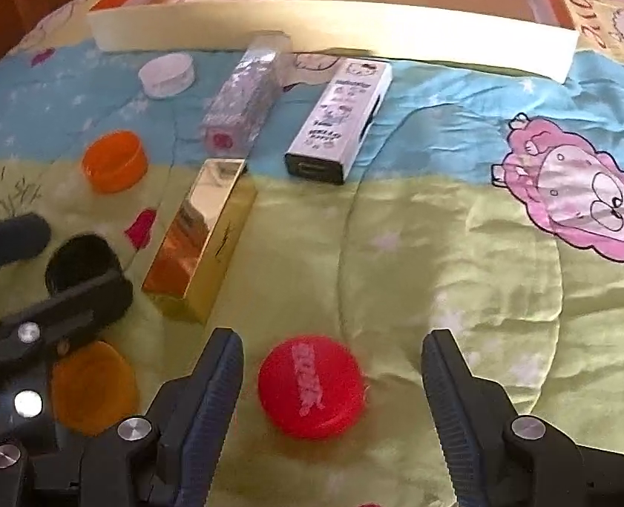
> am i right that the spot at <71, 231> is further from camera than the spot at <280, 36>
no
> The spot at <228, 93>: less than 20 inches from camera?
yes
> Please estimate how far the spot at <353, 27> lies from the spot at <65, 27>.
10.1 inches
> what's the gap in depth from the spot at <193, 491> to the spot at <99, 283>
2.6 inches
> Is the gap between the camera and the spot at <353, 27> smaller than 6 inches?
no
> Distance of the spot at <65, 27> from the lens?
12.2 inches
